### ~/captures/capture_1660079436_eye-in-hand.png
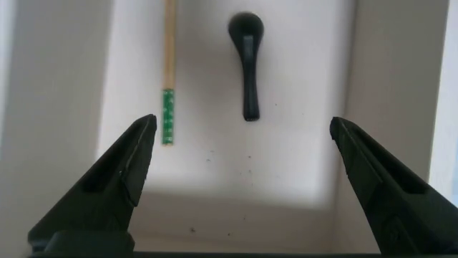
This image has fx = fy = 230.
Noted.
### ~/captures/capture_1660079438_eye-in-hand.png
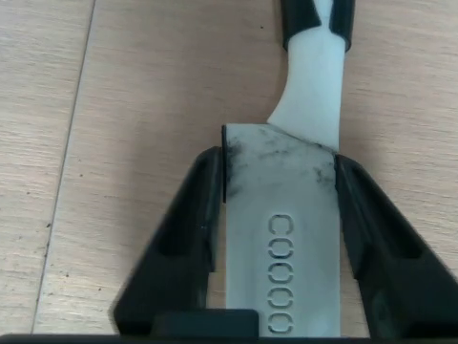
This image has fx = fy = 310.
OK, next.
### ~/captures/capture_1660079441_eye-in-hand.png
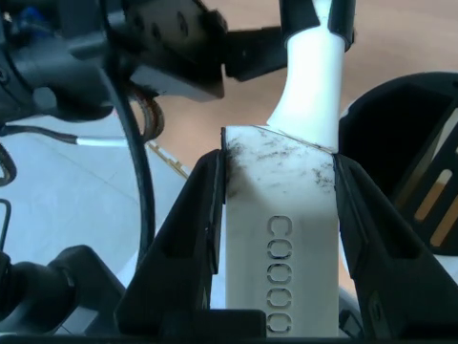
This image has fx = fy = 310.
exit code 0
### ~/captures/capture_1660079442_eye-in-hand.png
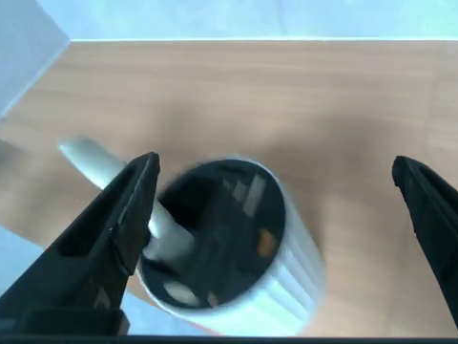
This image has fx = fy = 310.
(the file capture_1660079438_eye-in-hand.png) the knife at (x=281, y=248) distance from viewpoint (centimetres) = 11.6
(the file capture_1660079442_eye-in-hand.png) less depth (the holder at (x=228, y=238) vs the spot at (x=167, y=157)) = holder at (x=228, y=238)
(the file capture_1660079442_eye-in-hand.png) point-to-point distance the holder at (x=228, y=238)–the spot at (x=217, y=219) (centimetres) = 2.3
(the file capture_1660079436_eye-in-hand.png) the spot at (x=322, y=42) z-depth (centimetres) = 23.4
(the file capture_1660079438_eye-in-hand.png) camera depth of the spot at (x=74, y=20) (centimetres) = 15.1
